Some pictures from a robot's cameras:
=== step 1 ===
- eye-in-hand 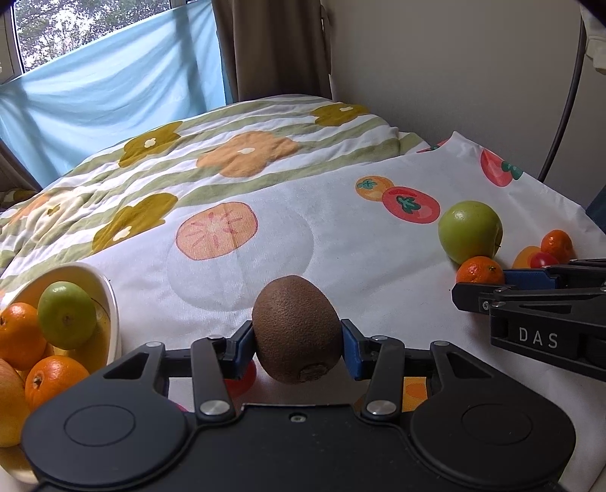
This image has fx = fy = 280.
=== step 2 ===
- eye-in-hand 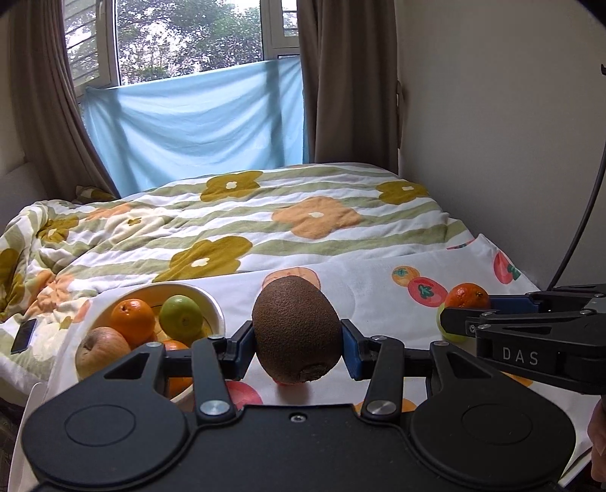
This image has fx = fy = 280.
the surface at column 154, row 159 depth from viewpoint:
1415 mm
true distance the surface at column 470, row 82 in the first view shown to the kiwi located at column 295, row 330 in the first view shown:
905 mm
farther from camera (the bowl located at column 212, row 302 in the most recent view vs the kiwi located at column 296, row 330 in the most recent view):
the bowl
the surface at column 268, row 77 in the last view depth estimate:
1301 mm
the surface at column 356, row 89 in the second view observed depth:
1264 mm
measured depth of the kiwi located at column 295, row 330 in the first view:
128 mm
